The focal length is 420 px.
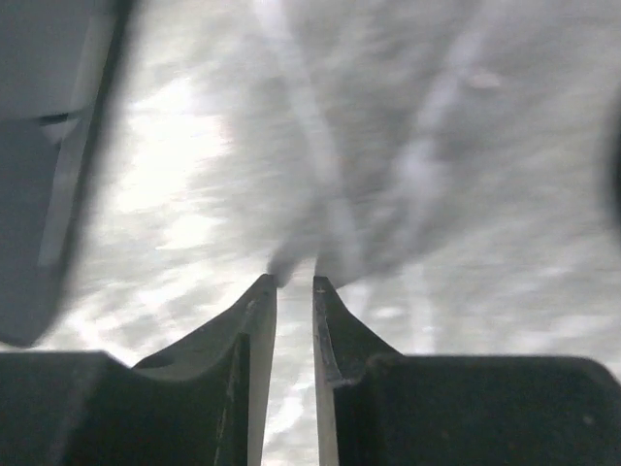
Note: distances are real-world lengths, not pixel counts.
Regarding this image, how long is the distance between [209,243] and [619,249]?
138mm

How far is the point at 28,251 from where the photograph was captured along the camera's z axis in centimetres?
15.5

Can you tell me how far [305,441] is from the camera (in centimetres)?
19.2

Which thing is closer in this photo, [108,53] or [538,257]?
[108,53]

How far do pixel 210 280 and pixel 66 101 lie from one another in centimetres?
7.4

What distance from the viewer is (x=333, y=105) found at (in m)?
0.123

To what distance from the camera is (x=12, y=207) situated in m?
0.147

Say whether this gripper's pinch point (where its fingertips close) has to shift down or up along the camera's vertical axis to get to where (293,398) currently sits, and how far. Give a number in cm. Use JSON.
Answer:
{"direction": "down", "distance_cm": 5.3}

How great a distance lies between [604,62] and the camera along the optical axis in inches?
4.44

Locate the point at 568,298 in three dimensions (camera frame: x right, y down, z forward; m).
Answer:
(0.091, 0.023, 0.148)

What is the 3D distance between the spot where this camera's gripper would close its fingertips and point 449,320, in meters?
0.060

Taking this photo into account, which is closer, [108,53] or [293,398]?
[108,53]

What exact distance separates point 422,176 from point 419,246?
0.025 metres

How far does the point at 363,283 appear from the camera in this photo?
0.494 ft

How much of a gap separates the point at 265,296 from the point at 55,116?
87mm

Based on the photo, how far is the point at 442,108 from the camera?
121mm

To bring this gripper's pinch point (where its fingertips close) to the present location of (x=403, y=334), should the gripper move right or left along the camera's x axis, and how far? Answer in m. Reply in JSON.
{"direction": "right", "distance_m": 0.041}

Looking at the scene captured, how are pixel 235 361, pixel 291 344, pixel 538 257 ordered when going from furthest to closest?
pixel 291 344 > pixel 538 257 > pixel 235 361

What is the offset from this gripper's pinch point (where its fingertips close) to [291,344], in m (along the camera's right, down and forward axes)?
(-0.001, 0.026, 0.017)

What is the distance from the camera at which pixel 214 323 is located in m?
0.098

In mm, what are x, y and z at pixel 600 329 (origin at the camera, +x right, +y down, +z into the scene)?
(106, 35, 152)

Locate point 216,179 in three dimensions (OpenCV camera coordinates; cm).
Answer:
(-3.0, -1.7, 13.6)

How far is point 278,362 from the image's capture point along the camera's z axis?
171mm

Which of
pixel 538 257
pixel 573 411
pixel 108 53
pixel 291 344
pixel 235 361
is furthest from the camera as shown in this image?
pixel 291 344

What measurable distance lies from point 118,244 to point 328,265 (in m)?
0.075

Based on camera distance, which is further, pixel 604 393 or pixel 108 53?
pixel 108 53

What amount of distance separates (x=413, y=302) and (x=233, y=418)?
93mm
